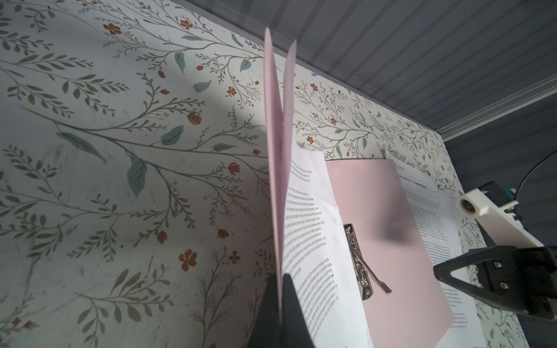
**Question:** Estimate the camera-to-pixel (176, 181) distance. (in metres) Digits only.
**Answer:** 0.205

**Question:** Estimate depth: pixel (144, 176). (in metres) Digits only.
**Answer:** 0.191

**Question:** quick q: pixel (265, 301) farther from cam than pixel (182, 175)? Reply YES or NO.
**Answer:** NO

